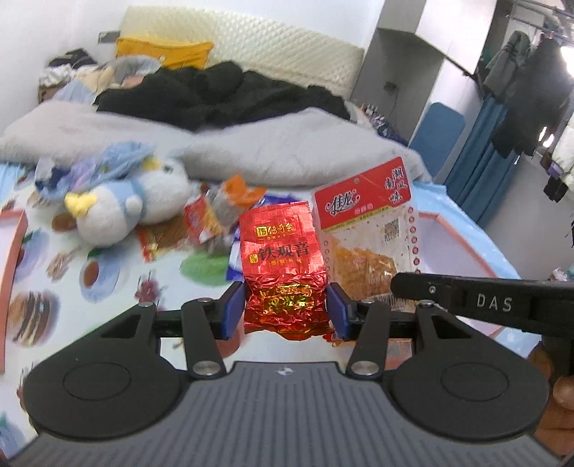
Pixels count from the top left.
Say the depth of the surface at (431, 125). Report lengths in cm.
From where the picture was taken, the surface at (431, 125) is about 169.0 cm away.
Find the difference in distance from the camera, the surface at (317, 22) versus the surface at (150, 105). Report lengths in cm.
Along the optical axis, the surface at (317, 22) is offset behind the surface at (150, 105) by 94.3 cm.
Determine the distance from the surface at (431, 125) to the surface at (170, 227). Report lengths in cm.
The Euclidean distance from the surface at (431, 125) to the surface at (170, 227) measures 193.1 cm.
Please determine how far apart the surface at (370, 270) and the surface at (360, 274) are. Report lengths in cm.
The direct distance between the surface at (370, 270) and the surface at (360, 274) works out to 1.1 cm.
